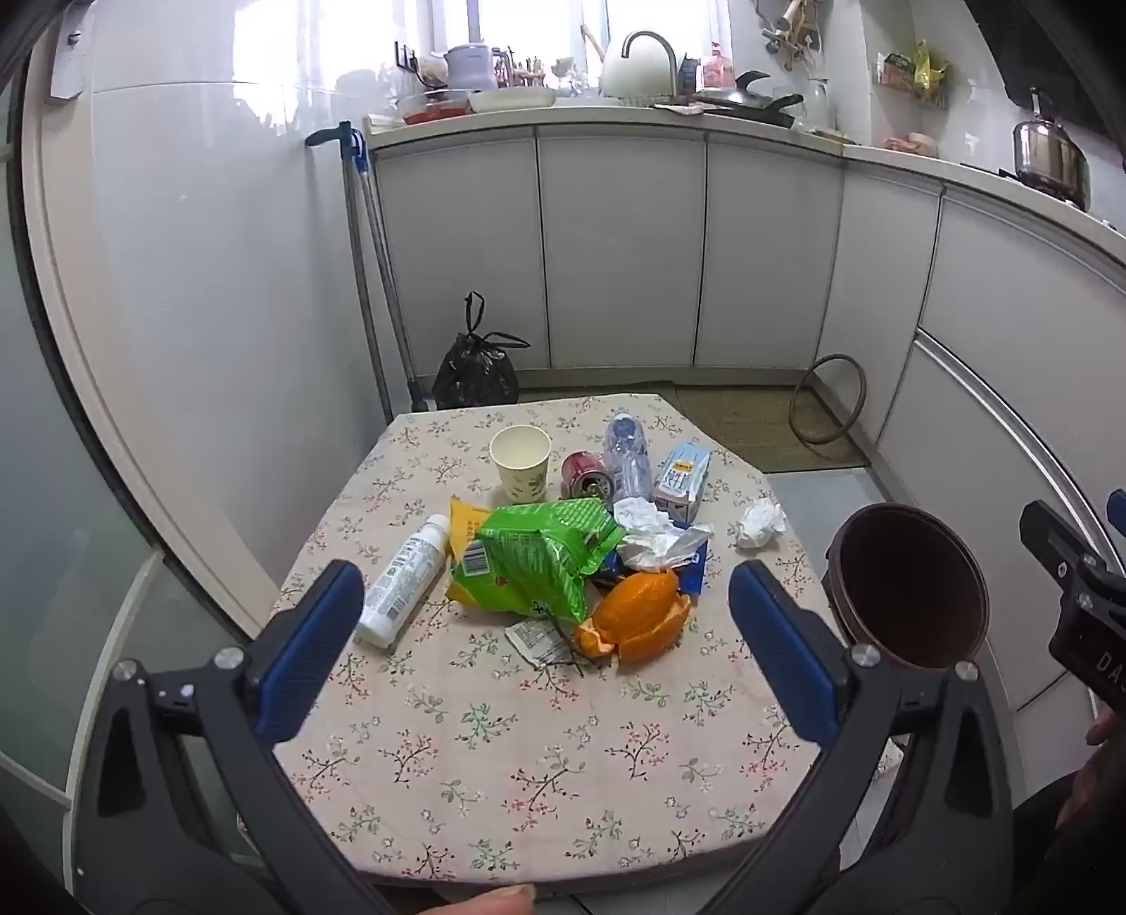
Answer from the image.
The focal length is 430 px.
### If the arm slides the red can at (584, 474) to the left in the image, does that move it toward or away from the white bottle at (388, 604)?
toward

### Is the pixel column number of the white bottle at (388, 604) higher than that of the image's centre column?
no

